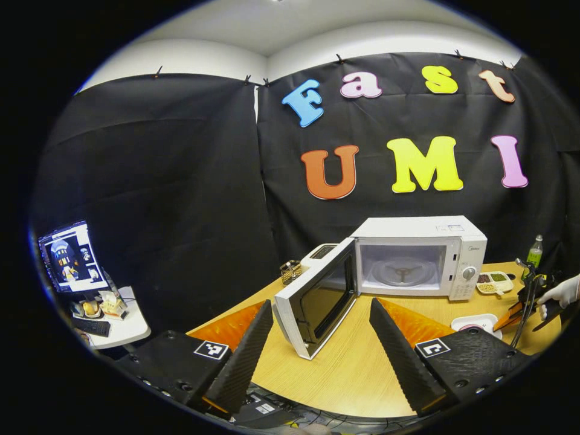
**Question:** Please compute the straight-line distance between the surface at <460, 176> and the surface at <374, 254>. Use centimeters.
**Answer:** 55.2

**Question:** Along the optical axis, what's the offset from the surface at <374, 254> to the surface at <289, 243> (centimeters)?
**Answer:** 42.6

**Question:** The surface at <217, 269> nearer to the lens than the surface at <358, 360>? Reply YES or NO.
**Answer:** NO

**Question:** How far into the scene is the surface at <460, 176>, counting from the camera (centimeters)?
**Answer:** 55.6

